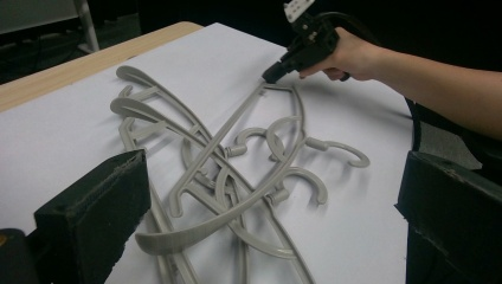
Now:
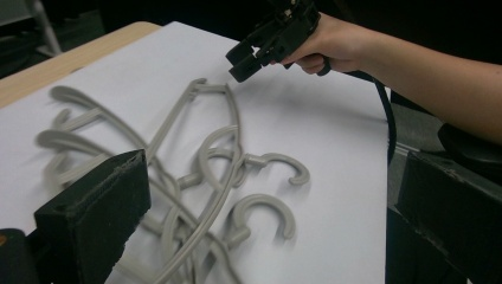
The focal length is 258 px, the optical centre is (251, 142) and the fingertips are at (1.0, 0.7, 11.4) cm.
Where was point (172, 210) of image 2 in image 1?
[222, 169]
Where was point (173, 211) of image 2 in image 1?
[223, 170]
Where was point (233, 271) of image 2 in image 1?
[277, 221]
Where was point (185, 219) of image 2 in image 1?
[233, 177]
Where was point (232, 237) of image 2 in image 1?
[275, 196]
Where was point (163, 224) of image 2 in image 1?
[215, 180]
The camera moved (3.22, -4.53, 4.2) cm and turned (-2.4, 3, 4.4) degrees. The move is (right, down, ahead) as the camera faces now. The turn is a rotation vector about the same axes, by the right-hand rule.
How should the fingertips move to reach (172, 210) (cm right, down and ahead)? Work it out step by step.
Same point in image 1: (222, 169)
Lens distortion: small
Corrected for the turn = (222, 169) rotated by (2.4, -3, -4.4) degrees = (210, 161)
Parallax in y = 161 − 210 = -49 px
Pixels from centre = 161 − 142 = 19 px
Depth = (focal length × move down − pixels from centre × move ahead) / parallax = (258 × (-4.53) − 19 × 4.2) / (-49) = (-1168.74 − 79.8) / (-49) = -1248.54 / (-49) = 25.5 cm
Right of the camera = (x − centre x) × depth / focal length = (172 − 251) × 25.5 / 258 = -7.8 cm
Down from the camera = (y − centre y) × depth / focal length = (210 − 142) × 25.5 / 258 = 6.7 cm
Offset = (right, down, depth) − fingertips = (-7.8, 6.7, 25.5) − (1.0, 0.7, 11.4) = (-8.8, 6.0, 14.1) cm
Between the fingers? no
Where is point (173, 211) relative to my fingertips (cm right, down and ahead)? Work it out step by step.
Same point in image 1: (223, 170)
Lens distortion: small
Corrected for the turn = (223, 170) rotated by (2.4, -3, -4.4) degrees = (211, 162)
Parallax in y = 162 − 211 = -49 px
Pixels from centre = 162 − 142 = 20 px
Depth = (focal length × move down − pixels from centre × move ahead) / parallax = (258 × (-4.53) − 20 × 4.2) / (-49) = (-1168.74 − 84) / (-49) = -1252.74 / (-49) = 25.6 cm
Right of the camera = (x − centre x) × depth / focal length = (173 − 251) × 25.6 / 258 = -7.7 cm
Down from the camera = (y − centre y) × depth / focal length = (211 − 142) × 25.6 / 258 = 6.8 cm
Offset = (right, down, depth) − fingertips = (-7.7, 6.8, 25.6) − (1.0, 0.7, 11.4) = (-8.7, 6.1, 14.2) cm
Between the fingers? no
